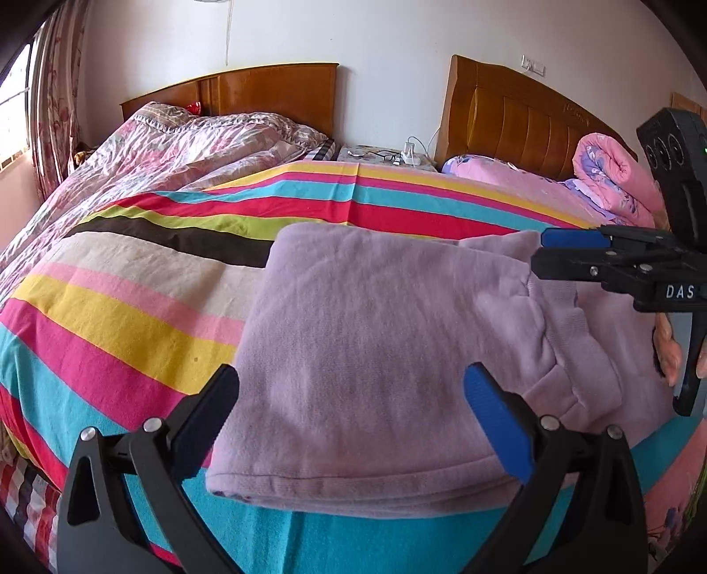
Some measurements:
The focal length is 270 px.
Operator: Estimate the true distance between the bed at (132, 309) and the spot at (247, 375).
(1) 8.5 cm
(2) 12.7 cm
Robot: 2
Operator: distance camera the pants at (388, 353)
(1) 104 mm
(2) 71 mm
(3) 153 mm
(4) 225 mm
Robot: 3
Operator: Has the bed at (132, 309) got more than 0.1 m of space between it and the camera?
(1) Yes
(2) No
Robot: 1
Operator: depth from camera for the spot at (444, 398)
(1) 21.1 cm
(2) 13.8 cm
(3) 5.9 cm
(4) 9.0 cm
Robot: 2
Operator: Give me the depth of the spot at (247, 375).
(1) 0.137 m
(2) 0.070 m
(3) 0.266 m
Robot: 1
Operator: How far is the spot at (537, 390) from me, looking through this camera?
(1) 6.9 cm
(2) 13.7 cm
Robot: 2
